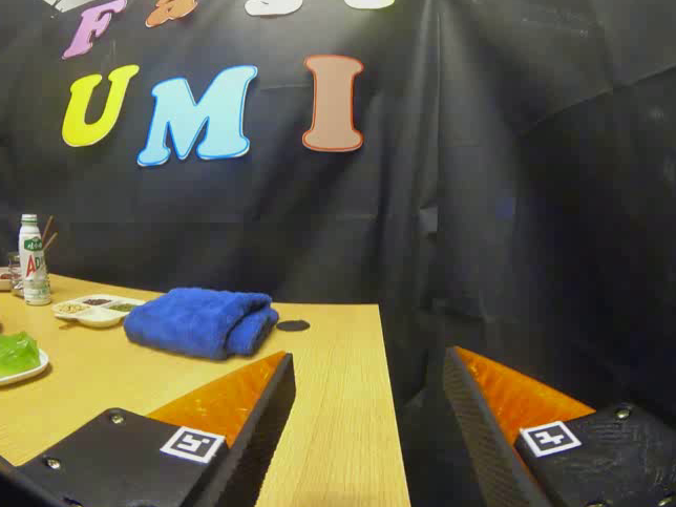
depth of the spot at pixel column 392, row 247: 61.8 cm
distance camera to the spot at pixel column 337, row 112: 60.9 cm
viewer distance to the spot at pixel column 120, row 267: 64.9 cm
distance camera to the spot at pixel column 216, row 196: 63.2 cm
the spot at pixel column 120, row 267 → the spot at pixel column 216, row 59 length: 56.2 cm
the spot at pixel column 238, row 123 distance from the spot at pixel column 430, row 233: 44.7 cm
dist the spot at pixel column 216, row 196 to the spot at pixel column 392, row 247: 35.2 cm
